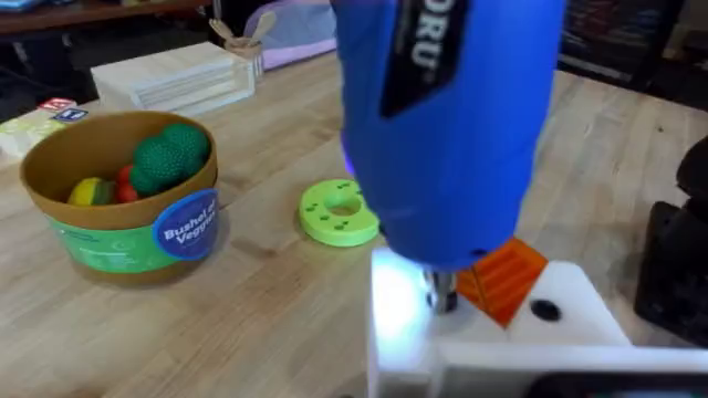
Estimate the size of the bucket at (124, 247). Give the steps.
Physical span ≈ 15.6 cm
Edge pixels: (117, 114), (121, 284)
Span in pixels = √((121 − 117)² + (284 − 114)²) = 170 px
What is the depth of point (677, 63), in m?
1.502
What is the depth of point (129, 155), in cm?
39.1
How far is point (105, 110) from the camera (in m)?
0.567
